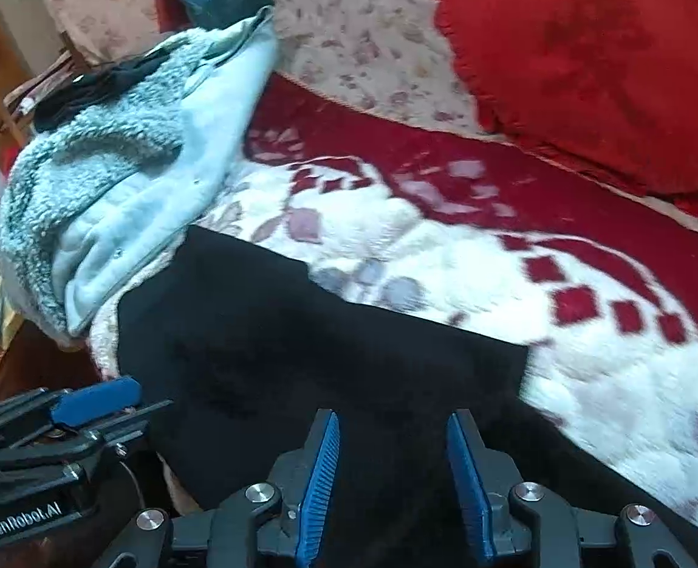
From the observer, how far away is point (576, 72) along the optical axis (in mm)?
247

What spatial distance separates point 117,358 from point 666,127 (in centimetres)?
47.8

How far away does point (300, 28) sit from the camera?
606 millimetres

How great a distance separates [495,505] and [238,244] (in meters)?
0.239

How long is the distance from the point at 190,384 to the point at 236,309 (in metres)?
0.053

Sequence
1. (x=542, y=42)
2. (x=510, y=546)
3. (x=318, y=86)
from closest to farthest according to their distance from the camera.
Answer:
1. (x=510, y=546)
2. (x=542, y=42)
3. (x=318, y=86)

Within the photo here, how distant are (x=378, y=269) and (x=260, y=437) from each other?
0.410ft

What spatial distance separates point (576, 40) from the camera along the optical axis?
22.8 cm

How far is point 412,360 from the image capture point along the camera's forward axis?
6.50 inches

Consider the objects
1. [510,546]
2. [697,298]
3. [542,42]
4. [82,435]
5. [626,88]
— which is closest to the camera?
[510,546]

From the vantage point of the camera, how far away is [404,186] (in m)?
0.289

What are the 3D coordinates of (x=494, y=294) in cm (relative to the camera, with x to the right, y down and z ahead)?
(8.2, 0.5, 20.1)

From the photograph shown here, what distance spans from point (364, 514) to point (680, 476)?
15.1 cm

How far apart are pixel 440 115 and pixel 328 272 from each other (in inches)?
13.42

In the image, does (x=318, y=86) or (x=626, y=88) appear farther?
(x=318, y=86)

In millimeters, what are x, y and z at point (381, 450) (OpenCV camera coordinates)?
(13, 70, 146)

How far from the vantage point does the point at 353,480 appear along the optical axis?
0.143m

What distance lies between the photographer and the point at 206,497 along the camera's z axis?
155 mm

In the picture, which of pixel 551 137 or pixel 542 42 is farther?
pixel 551 137

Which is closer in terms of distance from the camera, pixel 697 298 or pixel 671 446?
pixel 671 446

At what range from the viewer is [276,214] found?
1.079ft

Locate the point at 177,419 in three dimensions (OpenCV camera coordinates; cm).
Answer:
(-10.0, 7.4, 18.9)

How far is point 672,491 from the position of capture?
0.335 ft
